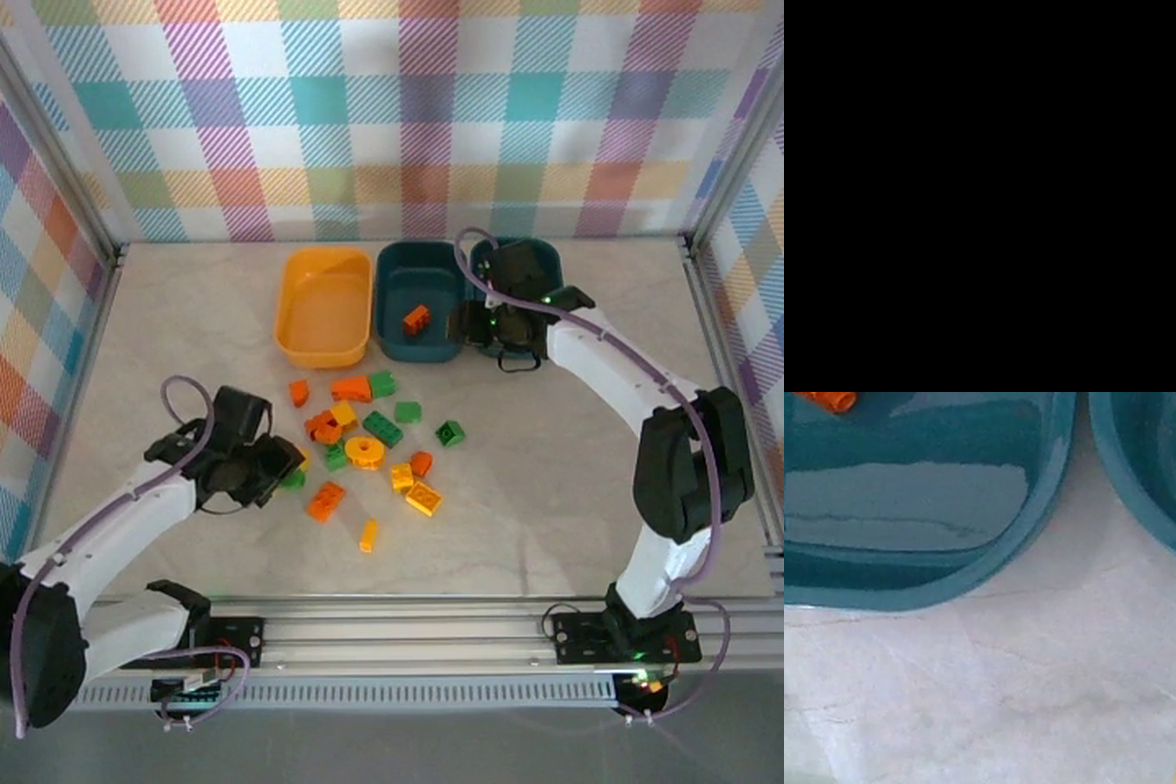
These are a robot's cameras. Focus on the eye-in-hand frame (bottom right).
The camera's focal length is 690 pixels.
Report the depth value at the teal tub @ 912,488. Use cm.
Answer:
24.6
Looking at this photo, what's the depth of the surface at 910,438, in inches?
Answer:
9.7
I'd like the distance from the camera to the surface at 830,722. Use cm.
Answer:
25.4
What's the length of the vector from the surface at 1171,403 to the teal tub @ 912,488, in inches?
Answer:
3.7
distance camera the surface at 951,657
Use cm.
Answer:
24.3
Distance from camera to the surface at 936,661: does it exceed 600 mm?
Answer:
no
